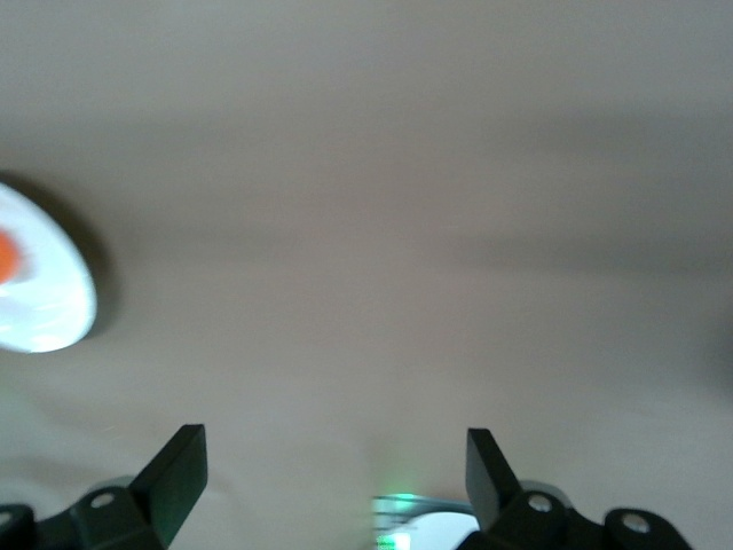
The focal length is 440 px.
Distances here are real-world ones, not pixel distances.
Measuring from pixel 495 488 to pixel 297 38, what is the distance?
36.3cm

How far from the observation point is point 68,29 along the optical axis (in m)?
0.383

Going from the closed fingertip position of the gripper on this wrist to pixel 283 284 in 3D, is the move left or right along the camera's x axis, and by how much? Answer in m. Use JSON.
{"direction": "left", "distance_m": 0.082}

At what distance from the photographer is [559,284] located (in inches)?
17.08

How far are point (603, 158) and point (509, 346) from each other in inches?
8.26

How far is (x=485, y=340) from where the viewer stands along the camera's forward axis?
18.85 inches

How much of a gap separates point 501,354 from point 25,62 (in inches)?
21.38

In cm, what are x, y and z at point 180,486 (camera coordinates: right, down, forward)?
(-5.5, 6.1, 12.9)

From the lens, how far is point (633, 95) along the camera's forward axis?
0.347 m

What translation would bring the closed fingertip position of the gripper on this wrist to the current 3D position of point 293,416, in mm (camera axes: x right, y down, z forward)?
(-88, 123, 414)

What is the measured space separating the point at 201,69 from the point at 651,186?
0.402 meters

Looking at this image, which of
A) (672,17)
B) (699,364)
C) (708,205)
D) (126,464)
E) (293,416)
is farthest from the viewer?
(126,464)

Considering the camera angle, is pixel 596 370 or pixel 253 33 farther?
pixel 596 370

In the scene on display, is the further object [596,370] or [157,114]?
[596,370]

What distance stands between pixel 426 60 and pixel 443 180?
0.331 feet

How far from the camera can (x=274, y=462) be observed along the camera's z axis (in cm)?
63.0

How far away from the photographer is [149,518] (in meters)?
0.113

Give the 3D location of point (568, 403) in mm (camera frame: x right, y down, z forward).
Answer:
(228, 146, 505)

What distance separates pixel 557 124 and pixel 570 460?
1.341ft

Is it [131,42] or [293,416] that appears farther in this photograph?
[293,416]

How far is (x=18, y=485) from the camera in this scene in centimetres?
75.7

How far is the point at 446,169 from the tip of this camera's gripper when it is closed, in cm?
29.0

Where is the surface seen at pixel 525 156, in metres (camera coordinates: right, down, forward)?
(0.134, -0.104, 0.381)

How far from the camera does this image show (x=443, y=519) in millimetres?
609

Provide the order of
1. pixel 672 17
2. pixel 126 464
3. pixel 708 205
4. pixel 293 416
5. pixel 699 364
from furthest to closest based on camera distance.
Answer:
1. pixel 126 464
2. pixel 293 416
3. pixel 699 364
4. pixel 708 205
5. pixel 672 17

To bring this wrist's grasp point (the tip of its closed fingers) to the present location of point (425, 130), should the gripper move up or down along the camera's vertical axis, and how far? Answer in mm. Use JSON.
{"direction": "up", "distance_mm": 186}

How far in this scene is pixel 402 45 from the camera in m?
0.352
